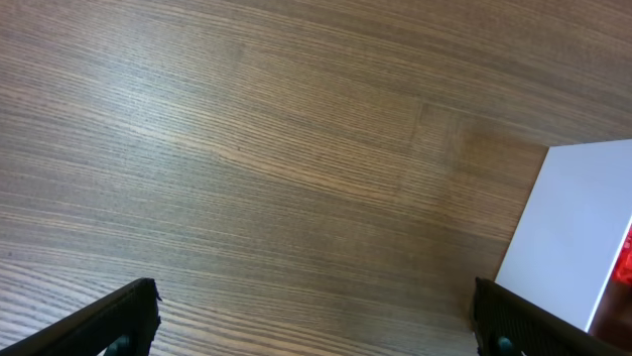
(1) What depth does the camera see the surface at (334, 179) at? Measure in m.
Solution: 0.283 m.
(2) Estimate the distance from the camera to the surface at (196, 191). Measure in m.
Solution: 0.269 m.
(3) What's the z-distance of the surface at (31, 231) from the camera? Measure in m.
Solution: 0.254 m.
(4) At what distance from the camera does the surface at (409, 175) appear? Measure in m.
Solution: 0.291 m.
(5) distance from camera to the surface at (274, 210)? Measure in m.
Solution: 0.277 m.
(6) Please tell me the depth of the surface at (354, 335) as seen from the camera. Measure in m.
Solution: 0.285 m.
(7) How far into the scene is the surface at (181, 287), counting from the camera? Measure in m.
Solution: 0.268 m.
